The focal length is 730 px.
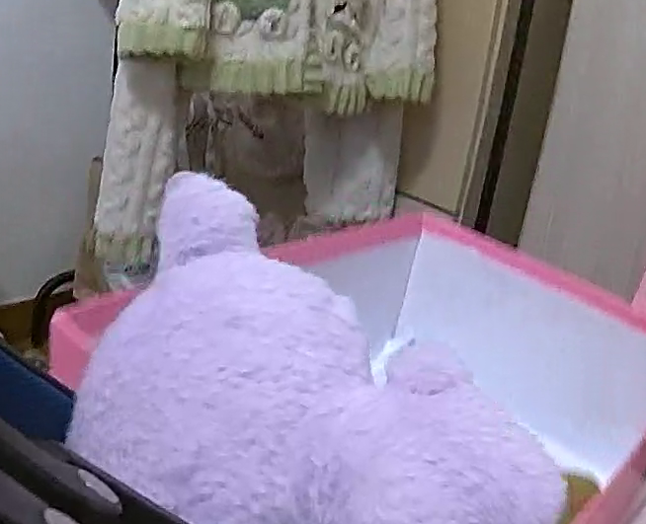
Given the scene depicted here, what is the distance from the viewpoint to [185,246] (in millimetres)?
171

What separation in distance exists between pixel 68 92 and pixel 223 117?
0.357 metres

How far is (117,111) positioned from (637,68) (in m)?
0.797

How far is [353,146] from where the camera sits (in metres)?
1.383

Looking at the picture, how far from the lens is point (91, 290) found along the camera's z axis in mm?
1631

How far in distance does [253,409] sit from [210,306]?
2.5 cm

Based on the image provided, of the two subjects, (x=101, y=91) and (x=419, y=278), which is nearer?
(x=419, y=278)

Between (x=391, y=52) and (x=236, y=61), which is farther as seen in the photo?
(x=391, y=52)

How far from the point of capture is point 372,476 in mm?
129

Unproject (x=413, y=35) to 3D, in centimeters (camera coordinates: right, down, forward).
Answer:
(15.7, -39.3, 122.5)

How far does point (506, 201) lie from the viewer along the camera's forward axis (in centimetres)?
131.3

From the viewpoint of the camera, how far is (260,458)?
135 mm

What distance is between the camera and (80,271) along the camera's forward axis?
1.664 m

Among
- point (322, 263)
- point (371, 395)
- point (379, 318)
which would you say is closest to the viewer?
point (371, 395)

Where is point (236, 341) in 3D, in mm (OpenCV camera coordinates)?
(-17, 16, 145)

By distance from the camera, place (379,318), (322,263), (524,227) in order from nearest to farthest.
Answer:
1. (322,263)
2. (379,318)
3. (524,227)

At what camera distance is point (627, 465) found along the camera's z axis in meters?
0.266

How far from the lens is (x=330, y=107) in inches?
48.20

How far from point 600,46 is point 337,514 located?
1.097m

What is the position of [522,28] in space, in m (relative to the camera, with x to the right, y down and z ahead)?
(0.259, -0.310, 0.907)

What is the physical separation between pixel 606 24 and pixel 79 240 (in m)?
1.278

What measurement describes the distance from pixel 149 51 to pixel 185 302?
36.55 inches
